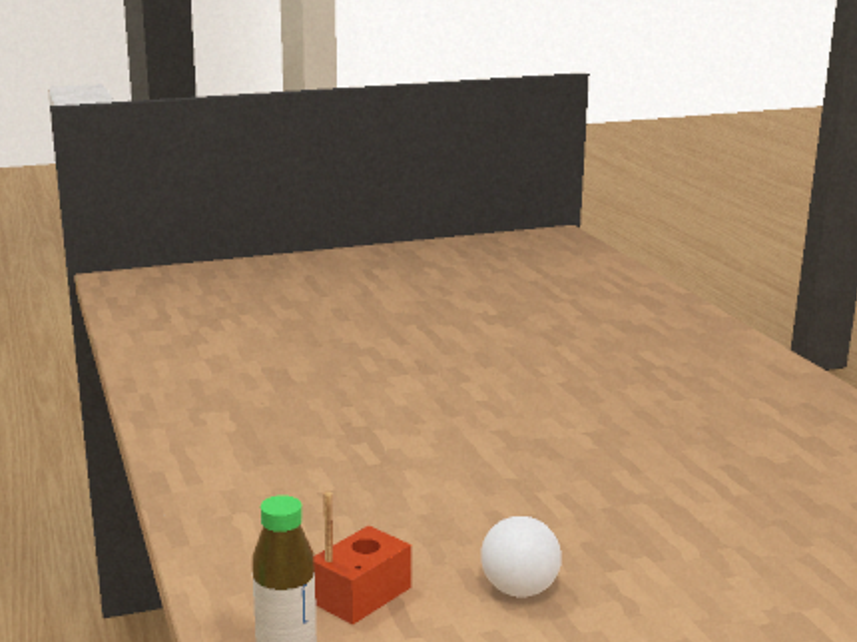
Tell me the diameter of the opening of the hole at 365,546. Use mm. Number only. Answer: 24
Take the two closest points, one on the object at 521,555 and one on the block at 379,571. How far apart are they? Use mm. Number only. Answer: 58
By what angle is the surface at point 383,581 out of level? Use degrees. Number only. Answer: 90
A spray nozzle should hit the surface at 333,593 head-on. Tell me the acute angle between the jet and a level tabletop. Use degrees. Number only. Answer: 0
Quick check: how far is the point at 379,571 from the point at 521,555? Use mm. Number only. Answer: 116
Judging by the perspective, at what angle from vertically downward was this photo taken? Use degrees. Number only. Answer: 70
